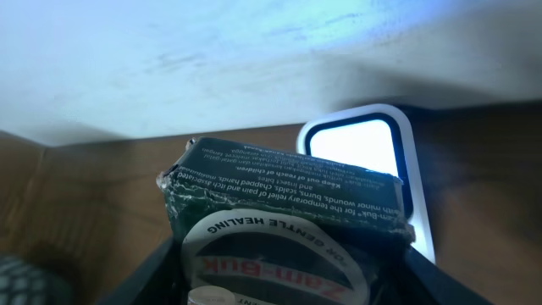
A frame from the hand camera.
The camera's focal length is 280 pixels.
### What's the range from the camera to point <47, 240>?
Roughly 54.1cm

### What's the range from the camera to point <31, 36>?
Roughly 25.6cm

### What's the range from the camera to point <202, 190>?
Roughly 6.7cm

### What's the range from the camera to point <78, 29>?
Roughly 23.5cm

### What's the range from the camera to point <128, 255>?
Roughly 41.2cm

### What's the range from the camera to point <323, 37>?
Roughly 19.9cm

